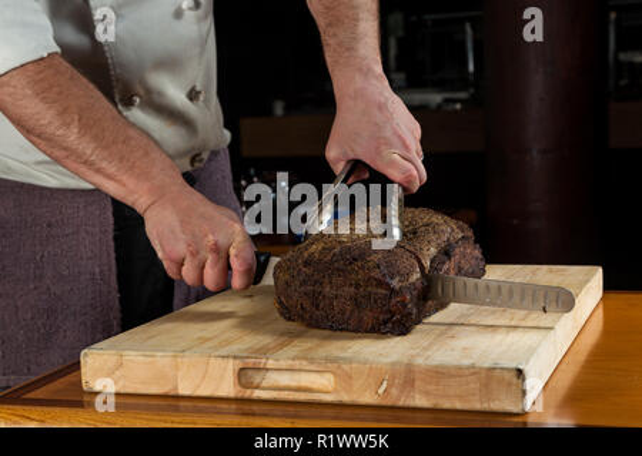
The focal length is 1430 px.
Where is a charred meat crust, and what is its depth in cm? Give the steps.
Pixel: (374, 275)
Opposite edges: (276, 301), (480, 250)
Span in pixels = √((480 − 276)² + (301 − 250)²) = 210 px
True span ≈ 22.2 cm
Distance from the camera = focal length × true span / span in pixels = 1430 × 22.2 / 210 = 151.2 cm
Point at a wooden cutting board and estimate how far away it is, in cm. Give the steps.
Pixel: (351, 359)
Opposite edges: (82, 364), (569, 342)
Span in pixels = √((569 − 82)² + (364 − 342)²) = 487 px
True span ≈ 48.0 cm
Distance from the camera = focal length × true span / span in pixels = 1430 × 48.0 / 487 = 140.9 cm
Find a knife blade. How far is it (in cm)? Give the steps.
Pixel: (498, 294)
Opposite edges: (427, 285), (574, 301)
Span in pixels = √((574 − 427)² + (301 − 285)²) = 148 px
True span ≈ 15.6 cm
Distance from the camera = focal length × true span / span in pixels = 1430 × 15.6 / 148 = 150.7 cm
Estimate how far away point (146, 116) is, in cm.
176.8
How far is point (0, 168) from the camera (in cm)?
171.1
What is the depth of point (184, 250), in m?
1.494
